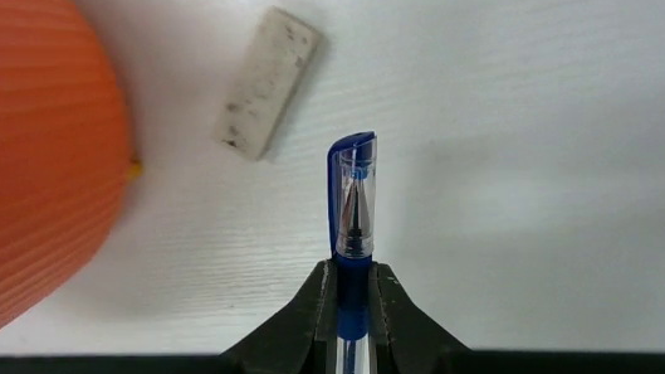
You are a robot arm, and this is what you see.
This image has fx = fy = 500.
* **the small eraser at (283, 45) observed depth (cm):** 17.4
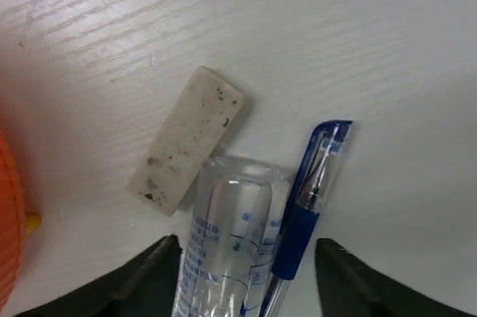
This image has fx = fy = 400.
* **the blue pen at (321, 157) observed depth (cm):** 14.7
